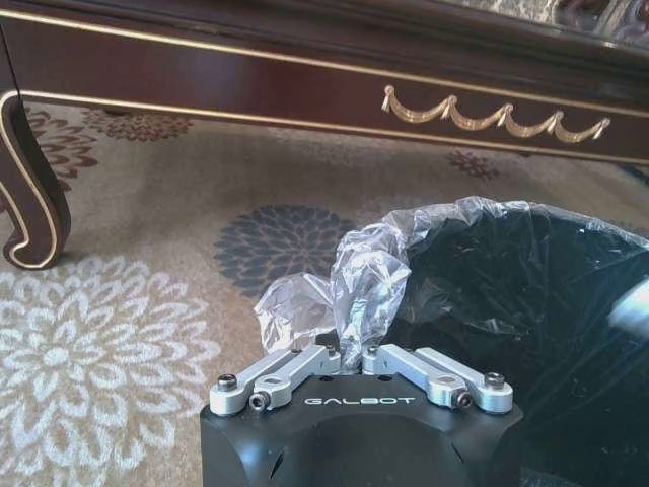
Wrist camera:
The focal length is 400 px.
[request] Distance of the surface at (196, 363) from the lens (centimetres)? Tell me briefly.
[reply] The surface at (196, 363) sits about 60.4 cm away.
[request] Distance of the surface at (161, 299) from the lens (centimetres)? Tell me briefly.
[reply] The surface at (161, 299) sits about 68.4 cm away.
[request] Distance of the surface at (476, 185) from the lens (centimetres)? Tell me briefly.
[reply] The surface at (476, 185) sits about 128.8 cm away.
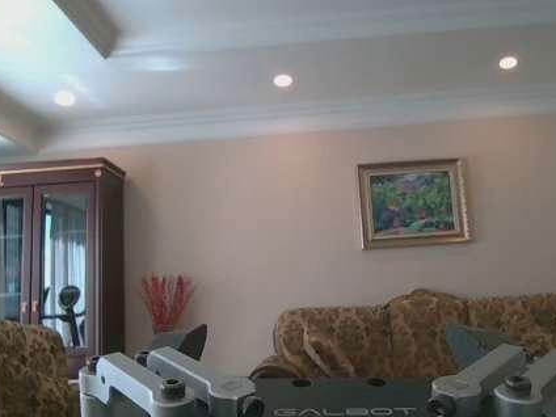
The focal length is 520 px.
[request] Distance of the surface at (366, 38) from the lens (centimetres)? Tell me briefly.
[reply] The surface at (366, 38) sits about 288.9 cm away.
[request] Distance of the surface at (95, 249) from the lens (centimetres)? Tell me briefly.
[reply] The surface at (95, 249) sits about 334.0 cm away.
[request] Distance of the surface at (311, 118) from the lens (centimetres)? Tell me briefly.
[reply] The surface at (311, 118) sits about 378.9 cm away.
